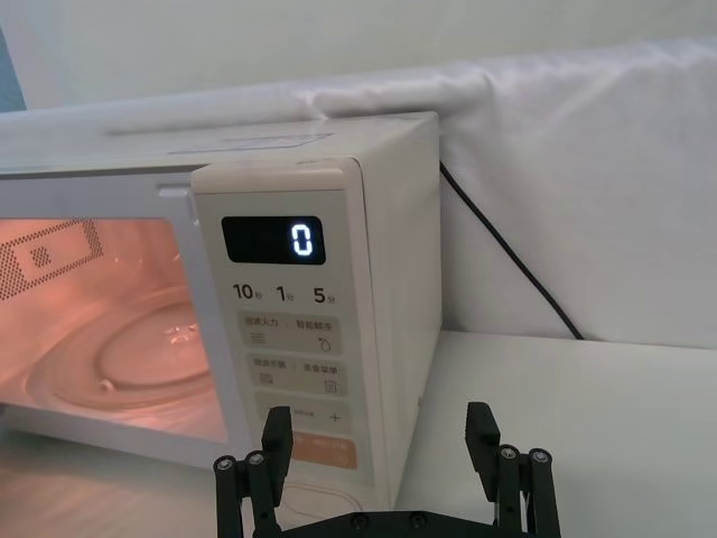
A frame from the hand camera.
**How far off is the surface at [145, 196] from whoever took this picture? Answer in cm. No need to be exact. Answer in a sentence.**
Measured from the camera, the surface at [145, 196] is 22 cm away.

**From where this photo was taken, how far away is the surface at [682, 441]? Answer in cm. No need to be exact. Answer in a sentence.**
The distance from the camera to the surface at [682, 441] is 35 cm.

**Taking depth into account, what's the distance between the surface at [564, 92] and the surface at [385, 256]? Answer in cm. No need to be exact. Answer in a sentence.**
A straight line from the surface at [564, 92] to the surface at [385, 256] would be 28 cm long.

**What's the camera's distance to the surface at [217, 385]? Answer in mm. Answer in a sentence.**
The z-distance from the camera to the surface at [217, 385] is 265 mm.

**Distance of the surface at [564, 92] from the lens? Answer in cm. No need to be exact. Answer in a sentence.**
In this image, the depth of the surface at [564, 92] is roughly 40 cm.

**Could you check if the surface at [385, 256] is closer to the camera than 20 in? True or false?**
true

